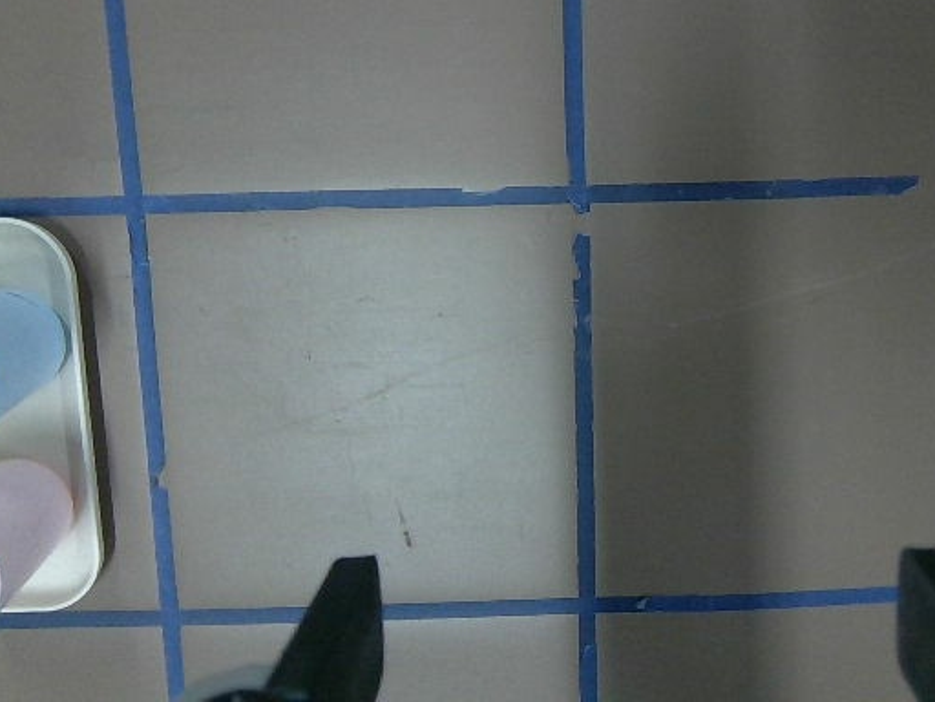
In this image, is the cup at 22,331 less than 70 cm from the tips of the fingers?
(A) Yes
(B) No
(A) Yes
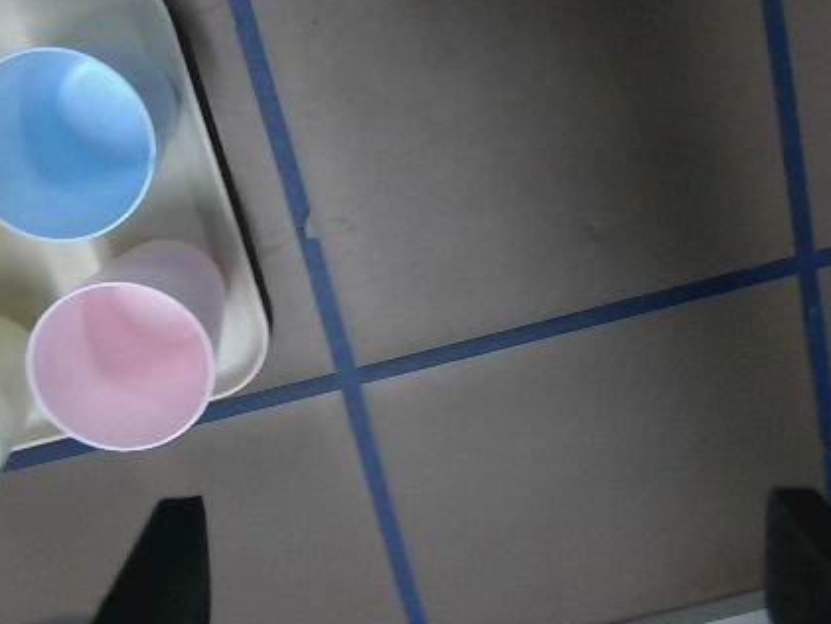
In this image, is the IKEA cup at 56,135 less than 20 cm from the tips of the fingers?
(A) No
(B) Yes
(A) No
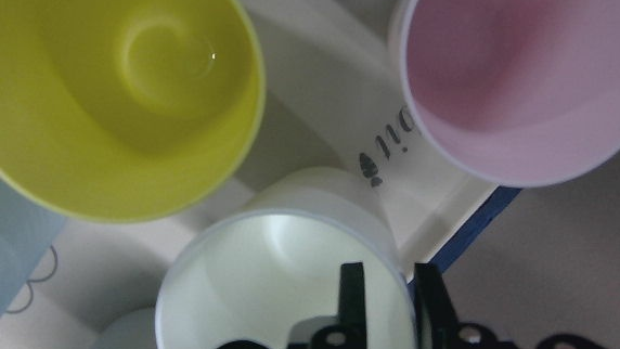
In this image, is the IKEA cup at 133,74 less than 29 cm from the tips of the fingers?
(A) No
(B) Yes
(B) Yes
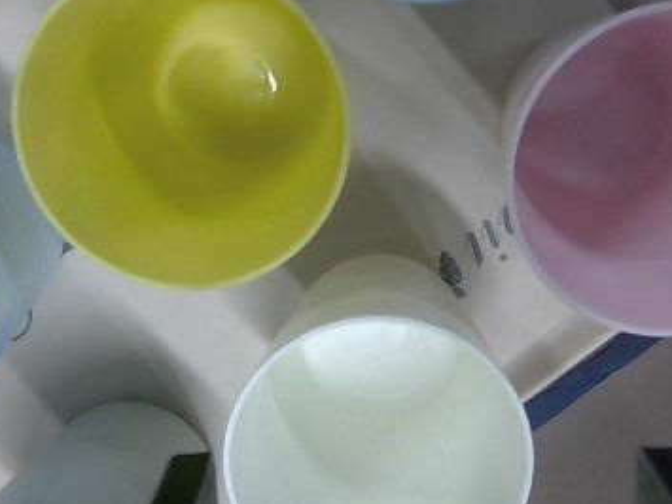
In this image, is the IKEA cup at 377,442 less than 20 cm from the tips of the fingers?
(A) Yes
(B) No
(A) Yes
